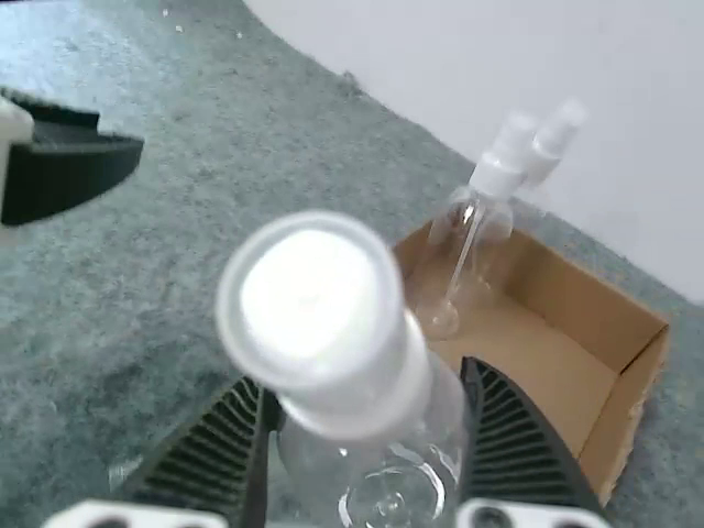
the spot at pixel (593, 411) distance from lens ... 32 cm
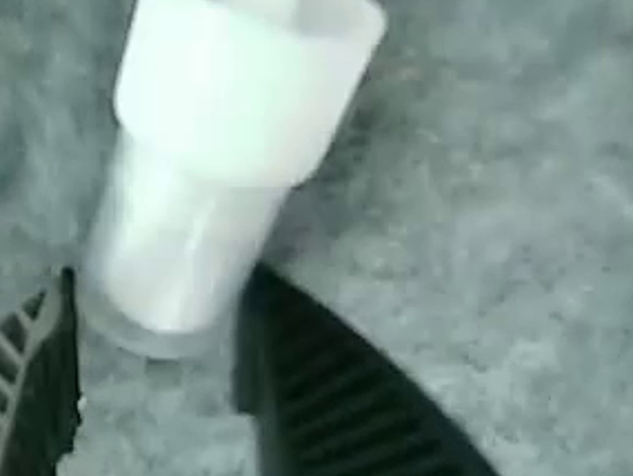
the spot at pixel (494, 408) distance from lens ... 15 cm
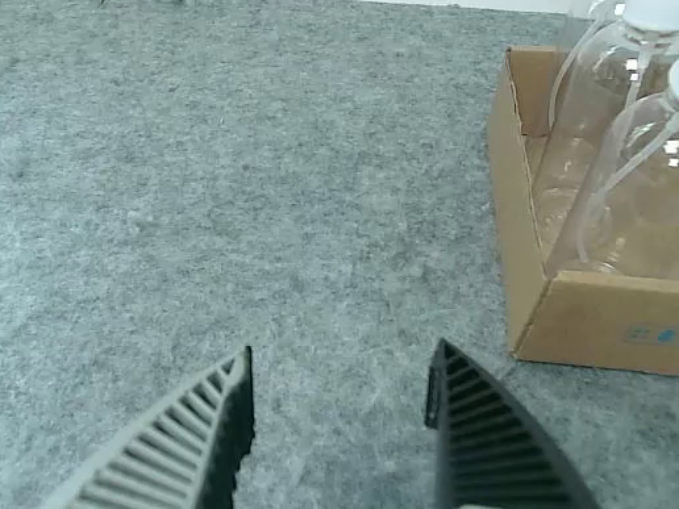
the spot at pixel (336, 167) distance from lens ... 30 cm
